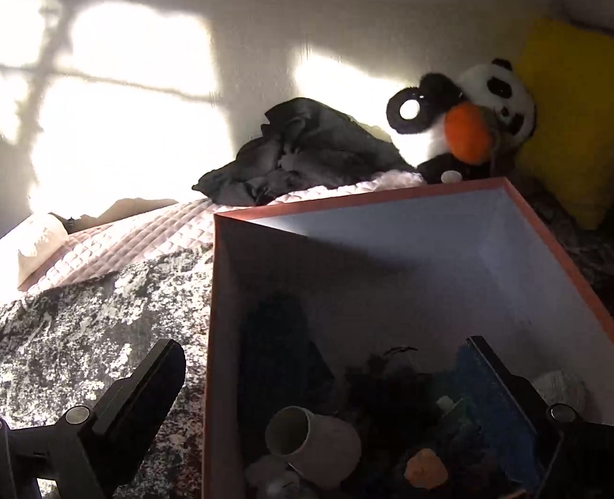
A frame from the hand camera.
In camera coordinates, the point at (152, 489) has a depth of 0.25m.
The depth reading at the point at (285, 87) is 0.58m.
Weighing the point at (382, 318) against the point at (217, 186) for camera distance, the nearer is the point at (382, 318).
